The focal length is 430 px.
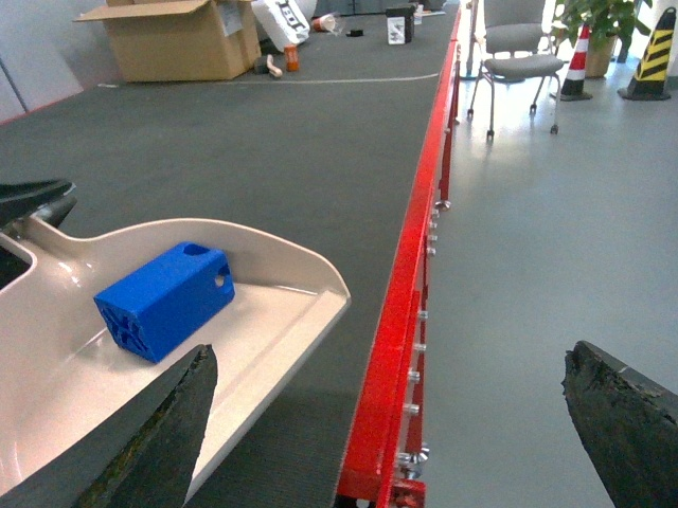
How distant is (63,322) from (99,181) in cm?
68.2

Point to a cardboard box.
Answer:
(171, 40)

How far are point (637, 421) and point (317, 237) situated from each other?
1.826ft

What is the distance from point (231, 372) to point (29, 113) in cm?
150.8

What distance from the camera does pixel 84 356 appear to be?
0.28 meters

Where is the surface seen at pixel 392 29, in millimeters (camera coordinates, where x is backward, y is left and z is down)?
(-1732, -192, -963)

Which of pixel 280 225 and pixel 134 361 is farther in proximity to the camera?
pixel 280 225

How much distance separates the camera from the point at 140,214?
28.75 inches

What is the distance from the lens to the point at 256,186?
2.549ft

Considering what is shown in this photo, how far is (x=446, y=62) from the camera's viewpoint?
1426 mm

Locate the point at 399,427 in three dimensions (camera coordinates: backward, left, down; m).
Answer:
(-0.347, -0.044, 0.136)

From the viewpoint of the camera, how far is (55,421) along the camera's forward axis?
24.5cm

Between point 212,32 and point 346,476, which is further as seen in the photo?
point 212,32

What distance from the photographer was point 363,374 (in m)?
0.40

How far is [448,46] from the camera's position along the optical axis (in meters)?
1.66

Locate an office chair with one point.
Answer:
(519, 58)

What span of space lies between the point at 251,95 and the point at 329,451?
118.0 centimetres

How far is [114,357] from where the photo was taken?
28.6 centimetres

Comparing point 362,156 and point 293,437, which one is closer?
point 293,437
